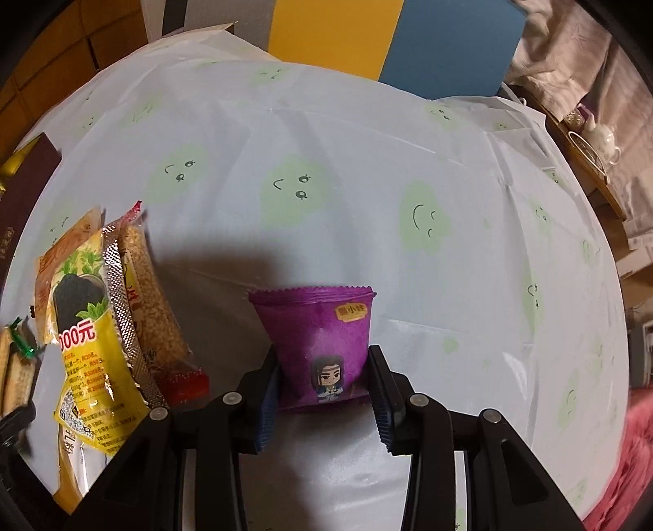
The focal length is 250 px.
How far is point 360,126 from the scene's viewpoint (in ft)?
0.648

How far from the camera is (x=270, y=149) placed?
172 millimetres

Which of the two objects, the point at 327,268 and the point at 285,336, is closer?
the point at 285,336

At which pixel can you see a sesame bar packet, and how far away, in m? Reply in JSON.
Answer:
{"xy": [153, 302], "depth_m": 0.101}

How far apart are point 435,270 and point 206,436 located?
156mm

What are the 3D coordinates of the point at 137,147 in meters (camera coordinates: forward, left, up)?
(0.157, 0.173, 0.128)

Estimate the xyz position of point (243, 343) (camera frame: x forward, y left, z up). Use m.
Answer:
(0.124, 0.042, -0.030)

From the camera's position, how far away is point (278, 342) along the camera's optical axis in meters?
0.096

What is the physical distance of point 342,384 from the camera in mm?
100

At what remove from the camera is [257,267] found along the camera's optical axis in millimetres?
140

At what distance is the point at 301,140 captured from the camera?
0.179 metres

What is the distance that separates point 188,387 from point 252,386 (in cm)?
3.9

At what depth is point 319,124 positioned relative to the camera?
0.190m

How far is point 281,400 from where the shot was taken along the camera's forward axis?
0.329 feet

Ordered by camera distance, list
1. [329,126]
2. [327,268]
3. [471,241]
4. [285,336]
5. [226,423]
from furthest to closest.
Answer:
1. [329,126]
2. [471,241]
3. [327,268]
4. [285,336]
5. [226,423]

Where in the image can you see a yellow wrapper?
[85, 351]

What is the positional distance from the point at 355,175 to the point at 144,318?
0.165m

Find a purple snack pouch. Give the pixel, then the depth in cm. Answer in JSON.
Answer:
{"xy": [323, 335], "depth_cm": 9.6}

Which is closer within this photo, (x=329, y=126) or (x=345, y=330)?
(x=345, y=330)

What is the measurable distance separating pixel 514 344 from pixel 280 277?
6.88 inches
